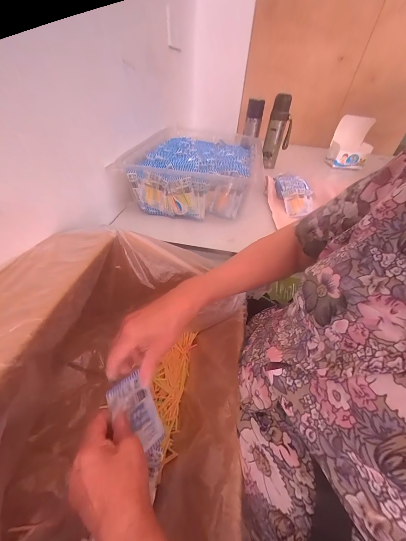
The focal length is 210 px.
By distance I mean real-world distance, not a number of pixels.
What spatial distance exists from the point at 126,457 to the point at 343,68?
73.30 inches

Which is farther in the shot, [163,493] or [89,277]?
[163,493]

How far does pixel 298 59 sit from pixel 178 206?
1.187 metres

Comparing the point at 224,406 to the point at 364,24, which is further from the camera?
the point at 364,24

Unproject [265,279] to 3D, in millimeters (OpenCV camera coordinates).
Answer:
(95, 13, 323)

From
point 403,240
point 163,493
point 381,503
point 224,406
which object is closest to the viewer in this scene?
point 381,503

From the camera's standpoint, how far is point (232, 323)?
0.382 meters

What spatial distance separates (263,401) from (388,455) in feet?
0.407

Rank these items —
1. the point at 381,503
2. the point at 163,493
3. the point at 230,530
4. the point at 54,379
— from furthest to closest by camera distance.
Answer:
1. the point at 54,379
2. the point at 163,493
3. the point at 230,530
4. the point at 381,503

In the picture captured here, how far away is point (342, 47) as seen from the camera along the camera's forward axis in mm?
1145

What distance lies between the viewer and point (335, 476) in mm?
144

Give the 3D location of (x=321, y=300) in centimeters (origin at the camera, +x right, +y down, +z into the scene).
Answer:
(11.3, 2.9, 20.4)

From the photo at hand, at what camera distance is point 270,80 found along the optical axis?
1.073 m

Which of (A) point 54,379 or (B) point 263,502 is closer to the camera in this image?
(B) point 263,502

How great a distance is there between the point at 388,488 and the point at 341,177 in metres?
1.322

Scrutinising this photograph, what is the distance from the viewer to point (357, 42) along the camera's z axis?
1153 mm

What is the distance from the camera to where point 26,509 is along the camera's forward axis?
0.968ft

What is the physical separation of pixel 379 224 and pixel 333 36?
1.568 meters

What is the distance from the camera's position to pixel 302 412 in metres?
0.183

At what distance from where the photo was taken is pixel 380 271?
16.9 centimetres

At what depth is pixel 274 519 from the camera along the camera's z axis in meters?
0.199

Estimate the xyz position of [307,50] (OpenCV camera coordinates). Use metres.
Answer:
(0.532, -1.115, 1.084)

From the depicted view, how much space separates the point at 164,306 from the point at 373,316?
209 millimetres
